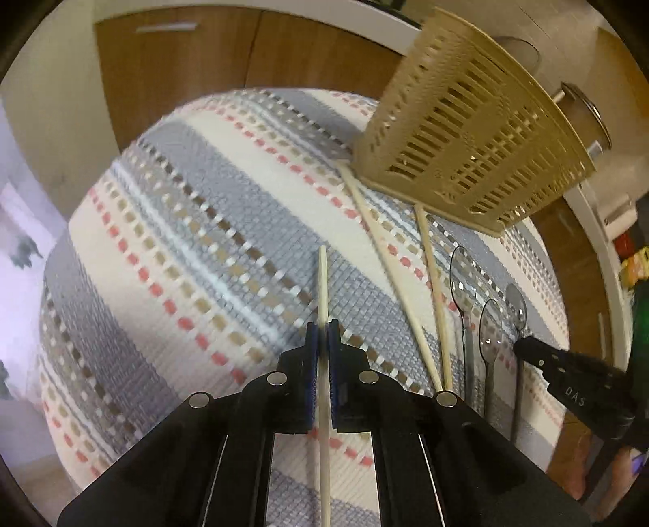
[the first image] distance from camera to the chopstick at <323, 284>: 144 mm.
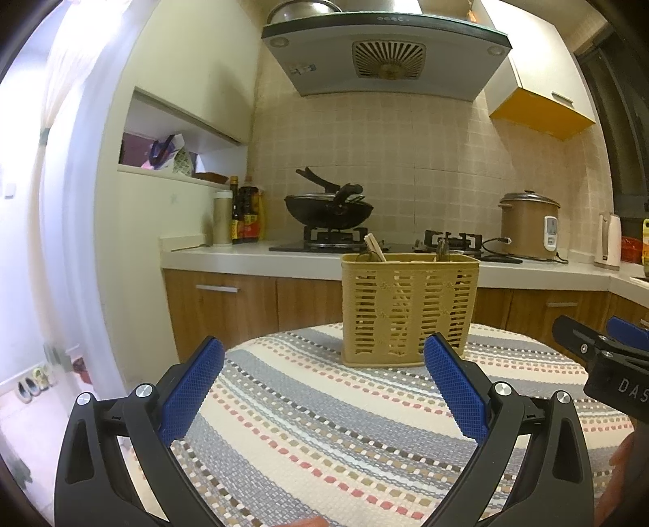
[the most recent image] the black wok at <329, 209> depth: 739 mm.
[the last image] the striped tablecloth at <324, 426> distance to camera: 215 mm.
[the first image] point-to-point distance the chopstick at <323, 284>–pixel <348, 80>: 360 mm.
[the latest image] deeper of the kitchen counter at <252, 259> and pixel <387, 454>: The kitchen counter at <252, 259>.
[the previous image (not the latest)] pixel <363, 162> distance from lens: 183 mm.
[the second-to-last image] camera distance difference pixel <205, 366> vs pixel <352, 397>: 38 mm.
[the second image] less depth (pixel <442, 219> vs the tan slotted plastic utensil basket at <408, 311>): The tan slotted plastic utensil basket at <408, 311>.
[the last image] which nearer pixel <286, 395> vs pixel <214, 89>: Pixel <286, 395>.
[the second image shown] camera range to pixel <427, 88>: 898 mm.
